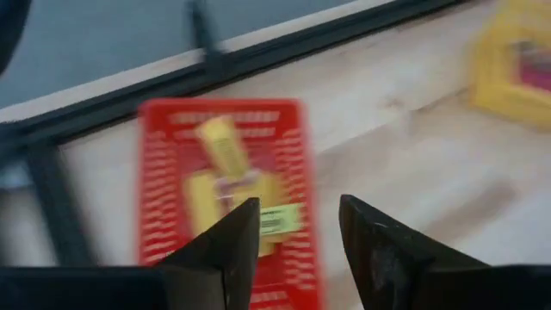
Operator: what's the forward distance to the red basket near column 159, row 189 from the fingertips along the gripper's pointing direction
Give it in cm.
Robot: Still 8.2 centimeters.
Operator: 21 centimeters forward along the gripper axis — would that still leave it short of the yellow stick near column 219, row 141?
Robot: No
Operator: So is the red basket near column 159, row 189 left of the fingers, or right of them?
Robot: I'm going with left.
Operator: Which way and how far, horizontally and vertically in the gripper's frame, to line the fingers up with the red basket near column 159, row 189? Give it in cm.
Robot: Move 9.4 centimeters to the left and 3.4 centimeters down.
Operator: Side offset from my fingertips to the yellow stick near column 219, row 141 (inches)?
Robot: From here, 2.1 inches to the left.
